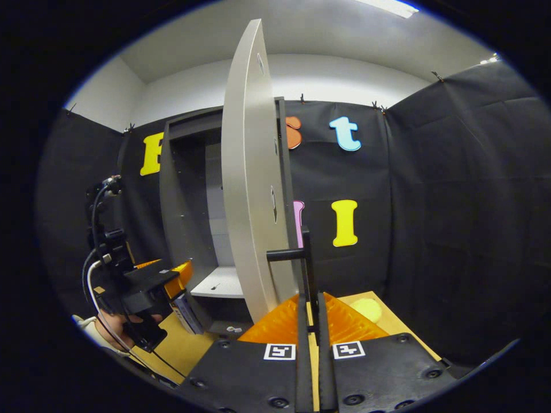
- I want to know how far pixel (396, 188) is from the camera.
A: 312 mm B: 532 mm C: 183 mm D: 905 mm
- D
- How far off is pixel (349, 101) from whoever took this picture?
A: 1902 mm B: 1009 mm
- B
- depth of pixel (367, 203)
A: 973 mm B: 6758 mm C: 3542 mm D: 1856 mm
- A
